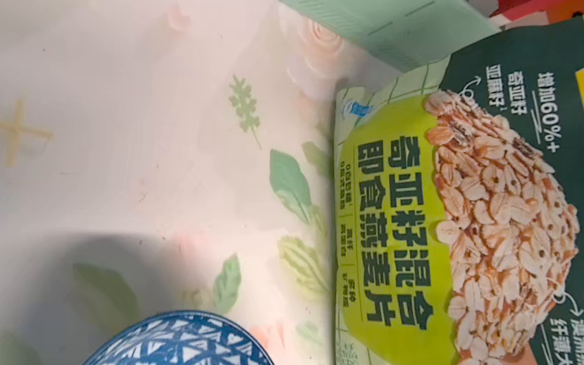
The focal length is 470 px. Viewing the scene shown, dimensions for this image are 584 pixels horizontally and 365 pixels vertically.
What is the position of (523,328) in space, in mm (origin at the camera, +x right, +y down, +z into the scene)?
(110, 64, 247)

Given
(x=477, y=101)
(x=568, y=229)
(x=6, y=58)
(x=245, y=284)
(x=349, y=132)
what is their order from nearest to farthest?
(x=6, y=58)
(x=568, y=229)
(x=477, y=101)
(x=245, y=284)
(x=349, y=132)

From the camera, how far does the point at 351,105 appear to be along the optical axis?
34.0 centimetres

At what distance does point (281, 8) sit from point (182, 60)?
0.10 metres

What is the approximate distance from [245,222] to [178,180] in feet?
0.17

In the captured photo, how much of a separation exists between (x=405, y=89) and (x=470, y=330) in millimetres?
132

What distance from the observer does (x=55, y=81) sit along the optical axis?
0.748ft

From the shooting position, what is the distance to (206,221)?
27.9 centimetres

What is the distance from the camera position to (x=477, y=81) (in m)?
0.27

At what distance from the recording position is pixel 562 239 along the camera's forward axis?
241 mm

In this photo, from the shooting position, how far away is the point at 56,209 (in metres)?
0.22

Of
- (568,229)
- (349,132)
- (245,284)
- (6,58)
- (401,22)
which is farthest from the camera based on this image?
(401,22)

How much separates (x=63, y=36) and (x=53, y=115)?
1.61 inches

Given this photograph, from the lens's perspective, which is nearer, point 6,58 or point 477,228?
point 6,58

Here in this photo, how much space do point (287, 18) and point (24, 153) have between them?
0.21 metres

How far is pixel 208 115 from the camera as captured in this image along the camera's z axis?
289 mm

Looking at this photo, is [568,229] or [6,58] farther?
[568,229]

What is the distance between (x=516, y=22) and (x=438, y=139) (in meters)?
0.18

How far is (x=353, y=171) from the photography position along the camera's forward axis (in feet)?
1.00

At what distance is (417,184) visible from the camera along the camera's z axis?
26.4 cm

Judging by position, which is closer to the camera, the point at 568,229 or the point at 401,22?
the point at 568,229

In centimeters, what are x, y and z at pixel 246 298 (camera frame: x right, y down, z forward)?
(-2.9, 6.3, 29.1)

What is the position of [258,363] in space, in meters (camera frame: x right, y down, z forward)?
(-0.016, 0.075, 0.223)
